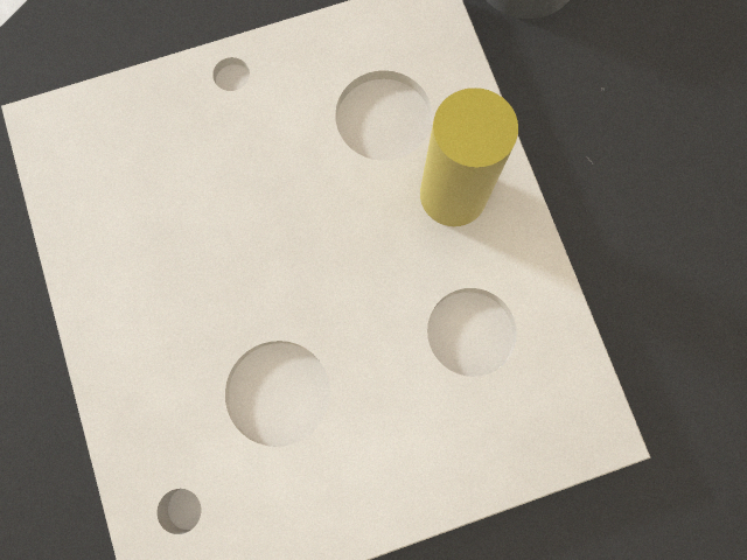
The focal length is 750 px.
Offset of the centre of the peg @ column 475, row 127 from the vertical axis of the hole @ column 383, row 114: 4.4cm
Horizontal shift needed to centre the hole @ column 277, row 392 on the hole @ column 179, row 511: 5.5cm
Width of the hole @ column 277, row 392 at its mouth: 3.9cm
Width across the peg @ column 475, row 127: 2.7cm
